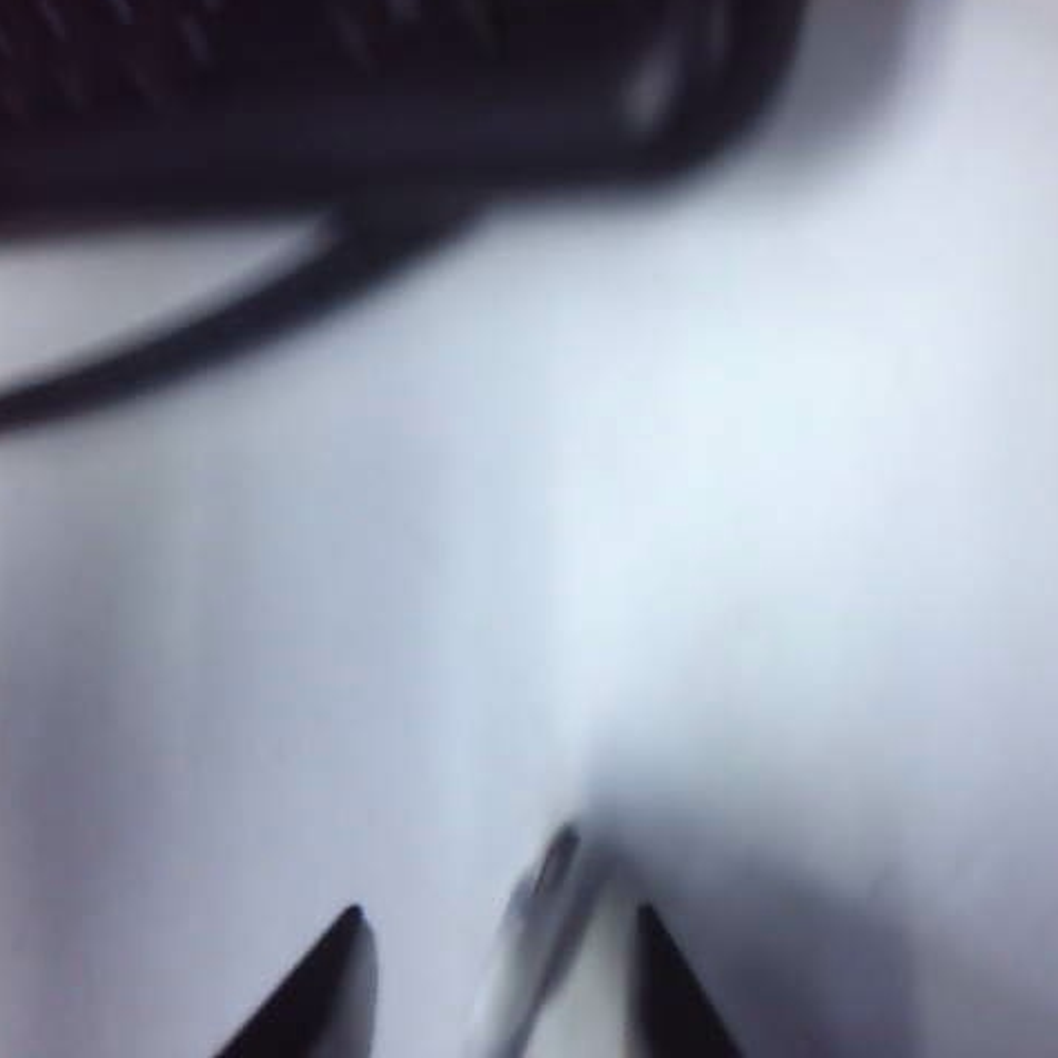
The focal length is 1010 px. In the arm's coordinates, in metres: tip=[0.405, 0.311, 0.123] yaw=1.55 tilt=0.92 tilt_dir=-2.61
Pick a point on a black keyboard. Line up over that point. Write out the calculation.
Black keyboard: pixel (18, 101)
Spot straight below the gripper: (650, 882)
Error right in the picture ≈ -0.093 m
Error up in the picture ≈ 0.112 m
Picture right, in the arm's axes = (cos(yaw), sin(yaw)) = (cos(1.55), sin(1.55)) = (0.021, 1.000)
Picture up, in the arm's axes = (-sin(yaw), cos(yaw)) = (-1.000, 0.021)
Move = error right · picture right + error up · picture up = -0.093 · (0.021, 1.000) + 0.112 · (-1.000, 0.021) = (-0.114, -0.091) m
Target = tip + move = (0.405, 0.311) + (-0.114, -0.091) = (0.291, 0.220) m
Distance to move = √((-0.114)² + (-0.091)²) = 0.146 m
Already lined up (within 0.02 m)? 0.146 ≥ 0.02, so no
